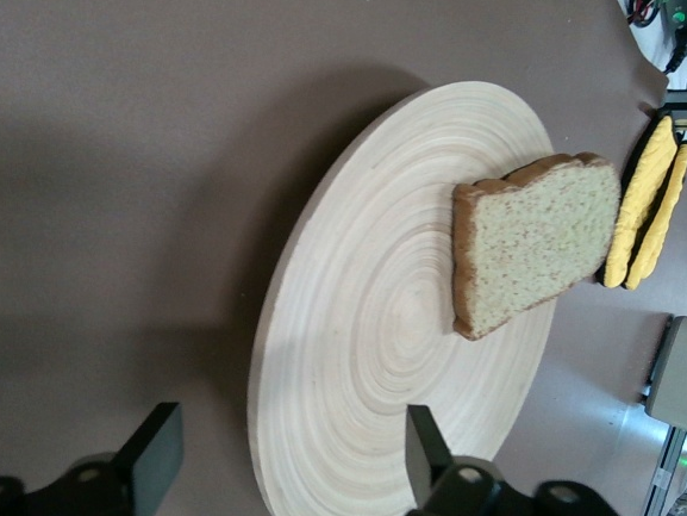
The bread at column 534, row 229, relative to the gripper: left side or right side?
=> right
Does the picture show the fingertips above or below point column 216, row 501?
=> above
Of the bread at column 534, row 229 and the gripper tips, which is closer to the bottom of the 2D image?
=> the gripper tips
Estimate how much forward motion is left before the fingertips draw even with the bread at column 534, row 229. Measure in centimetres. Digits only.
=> 16.6
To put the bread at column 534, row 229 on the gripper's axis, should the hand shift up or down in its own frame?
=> up
